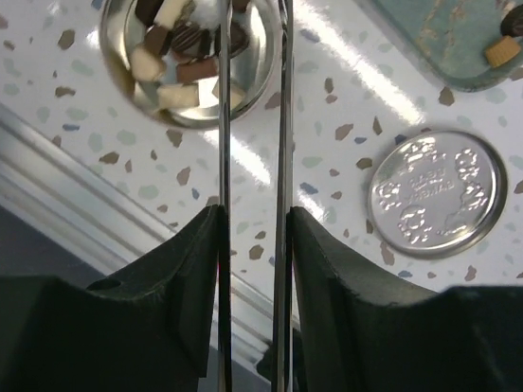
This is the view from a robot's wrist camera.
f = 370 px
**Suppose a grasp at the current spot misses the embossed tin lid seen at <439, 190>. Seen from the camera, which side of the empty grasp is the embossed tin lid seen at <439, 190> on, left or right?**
Right.

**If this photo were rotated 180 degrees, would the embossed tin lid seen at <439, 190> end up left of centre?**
Yes.

